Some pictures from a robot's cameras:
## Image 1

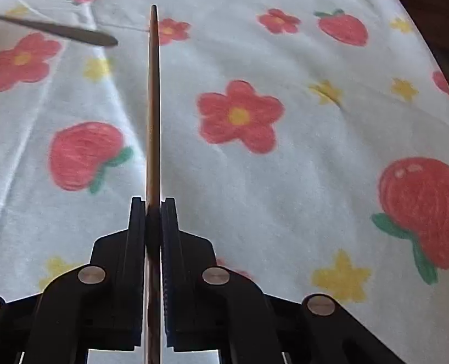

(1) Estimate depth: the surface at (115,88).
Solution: 21.4 centimetres
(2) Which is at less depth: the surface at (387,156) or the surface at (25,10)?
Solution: the surface at (387,156)
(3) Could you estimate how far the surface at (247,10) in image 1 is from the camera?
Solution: 26.5 centimetres
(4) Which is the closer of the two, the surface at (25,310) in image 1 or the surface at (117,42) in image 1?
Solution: the surface at (25,310) in image 1
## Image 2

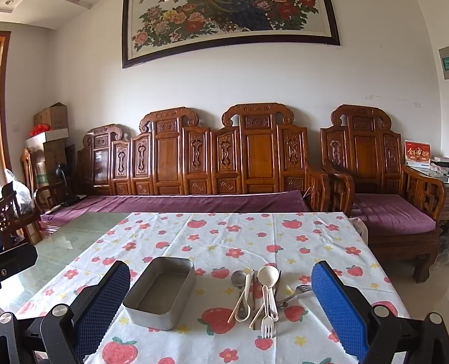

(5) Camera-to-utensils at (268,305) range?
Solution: 42.6 centimetres
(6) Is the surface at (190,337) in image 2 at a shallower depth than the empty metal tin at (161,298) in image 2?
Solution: yes
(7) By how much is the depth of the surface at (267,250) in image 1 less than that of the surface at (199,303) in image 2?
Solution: 29.4 centimetres
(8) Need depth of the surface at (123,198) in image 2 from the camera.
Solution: 171.3 centimetres
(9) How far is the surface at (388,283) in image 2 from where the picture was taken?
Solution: 42.9 centimetres
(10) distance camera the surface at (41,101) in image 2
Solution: 194.5 centimetres
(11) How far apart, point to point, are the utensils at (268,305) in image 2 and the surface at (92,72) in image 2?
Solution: 237.3 centimetres
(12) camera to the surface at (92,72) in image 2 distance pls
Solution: 175.4 centimetres
